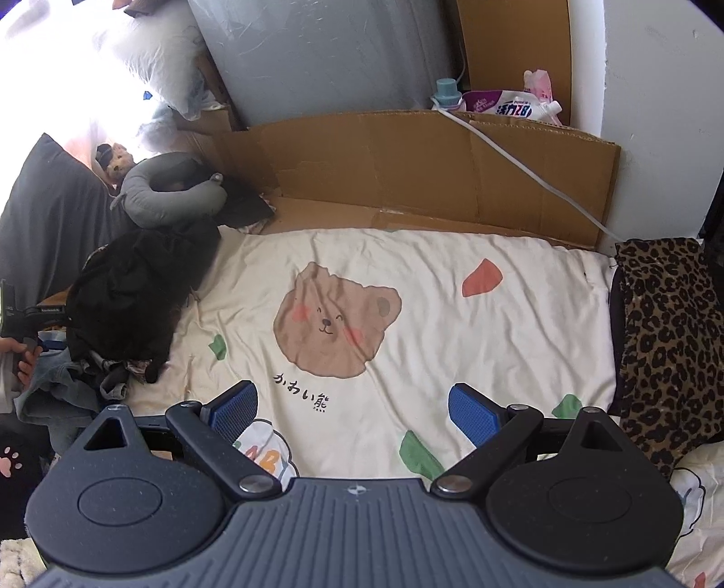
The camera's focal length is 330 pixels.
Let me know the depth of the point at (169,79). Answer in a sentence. The camera is separated from the point at (169,79) by 57.3 cm.
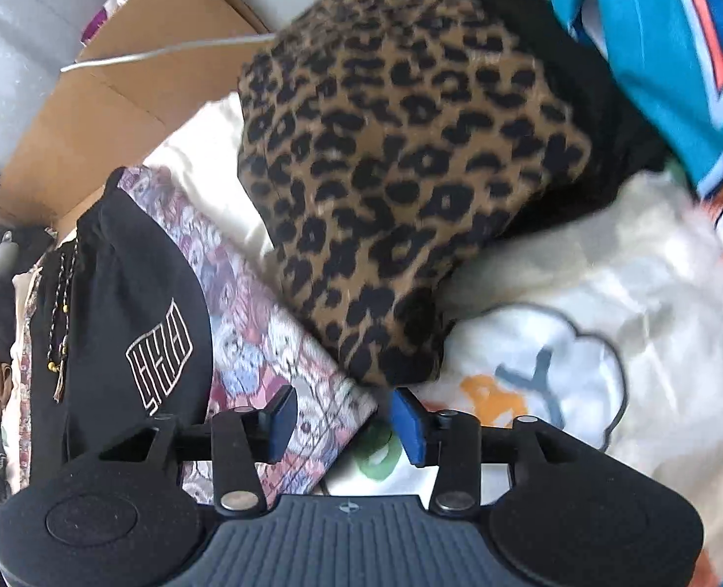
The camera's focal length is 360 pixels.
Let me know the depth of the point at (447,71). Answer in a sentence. The camera is separated from the point at (447,71) by 18.1 cm.
